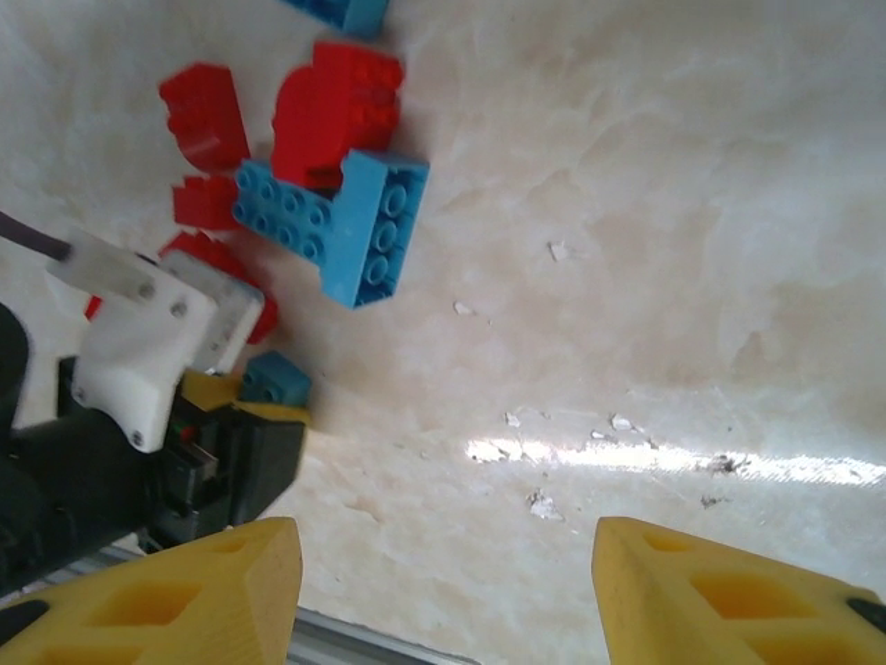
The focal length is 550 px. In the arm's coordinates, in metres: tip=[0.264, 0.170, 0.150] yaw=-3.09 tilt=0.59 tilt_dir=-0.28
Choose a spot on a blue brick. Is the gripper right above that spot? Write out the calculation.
Blue brick: at (377, 201)
Where the gripper would land: (638, 348)
Offset right in the picture ~ -0.096 m
Offset up in the picture ~ 0.054 m
Picture right, in the arm's axes = (cos(yaw), sin(yaw)) = (cos(-3.09), sin(-3.09)) = (-0.999, -0.052)
Picture up, in the arm's axes = (-sin(yaw), cos(yaw)) = (0.052, -0.999)
Move = offset right * picture right + offset up * picture up = -0.096 * (-0.999, -0.052) + 0.054 * (0.052, -0.999) = (0.099, -0.049) m
Target = tip + move = (0.264, 0.170) + (0.099, -0.049) = (0.363, 0.121) m
Length of the move = sqrt(0.099**2 + (-0.049)**2) = 0.110 m
Lined up (within 0.02 m)? 0.110 >= 0.02, so no
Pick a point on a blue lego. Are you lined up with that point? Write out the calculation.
Blue lego: at (272, 380)
Where the gripper would land: (638, 348)
Offset right in the picture ~ -0.181 m
Offset up in the picture ~ -0.041 m
Picture right, in the arm's axes = (cos(yaw), sin(yaw)) = (cos(-3.09), sin(-3.09)) = (-0.999, -0.052)
Picture up, in the arm's axes = (-sin(yaw), cos(yaw)) = (0.052, -0.999)
Move = offset right * picture right + offset up * picture up = -0.181 * (-0.999, -0.052) + (-0.041) * (0.052, -0.999) = (0.179, 0.050) m
Target = tip + move = (0.264, 0.170) + (0.179, 0.050) = (0.443, 0.220) m
Length of the move = sqrt(0.179**2 + 0.050**2) = 0.186 m
Lined up (within 0.02 m)? 0.186 >= 0.02, so no
